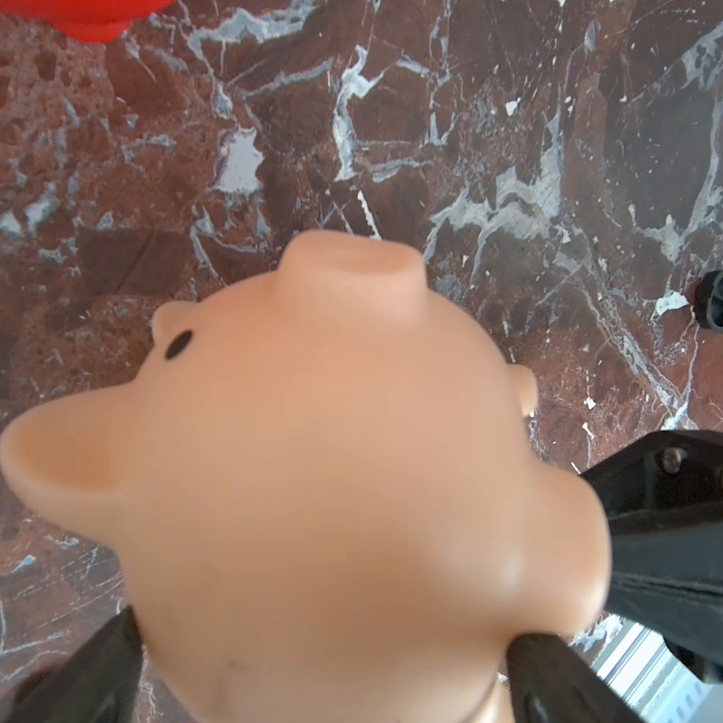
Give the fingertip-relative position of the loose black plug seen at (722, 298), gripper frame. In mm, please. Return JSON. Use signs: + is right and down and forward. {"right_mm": 233, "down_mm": -17, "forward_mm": 186}
